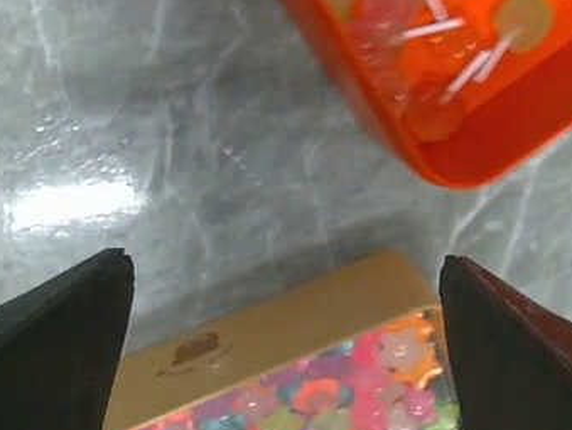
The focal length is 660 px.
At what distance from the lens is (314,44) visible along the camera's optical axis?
23.2 centimetres

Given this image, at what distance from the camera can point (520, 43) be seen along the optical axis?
0.25 meters

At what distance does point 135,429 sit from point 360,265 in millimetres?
107

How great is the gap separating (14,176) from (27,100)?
0.03 m

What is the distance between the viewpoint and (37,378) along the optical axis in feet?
0.34

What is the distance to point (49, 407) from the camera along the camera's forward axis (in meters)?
0.11

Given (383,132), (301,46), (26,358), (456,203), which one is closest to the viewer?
(26,358)

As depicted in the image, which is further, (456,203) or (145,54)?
(456,203)

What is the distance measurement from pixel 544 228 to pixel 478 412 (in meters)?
0.19

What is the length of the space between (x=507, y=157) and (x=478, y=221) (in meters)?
0.07

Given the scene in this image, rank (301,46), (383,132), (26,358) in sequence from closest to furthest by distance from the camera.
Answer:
(26,358), (383,132), (301,46)

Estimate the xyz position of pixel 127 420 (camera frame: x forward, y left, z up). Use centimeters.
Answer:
(23.7, 5.6, -7.2)

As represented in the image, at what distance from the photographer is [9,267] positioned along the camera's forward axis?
0.831 ft

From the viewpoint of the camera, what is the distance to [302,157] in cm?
25.9

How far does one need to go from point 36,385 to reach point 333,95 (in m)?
0.17

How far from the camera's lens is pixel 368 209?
0.893ft

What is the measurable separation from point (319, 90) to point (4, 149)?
4.59 inches

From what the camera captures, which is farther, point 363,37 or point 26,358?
point 363,37

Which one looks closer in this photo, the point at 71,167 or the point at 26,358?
the point at 26,358

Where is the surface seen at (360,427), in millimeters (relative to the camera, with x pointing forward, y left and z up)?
(297, -33, -95)

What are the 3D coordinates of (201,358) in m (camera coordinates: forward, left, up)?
(0.254, 0.032, -0.054)

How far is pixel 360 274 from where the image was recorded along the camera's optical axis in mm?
268

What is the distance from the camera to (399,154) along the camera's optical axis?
221 mm
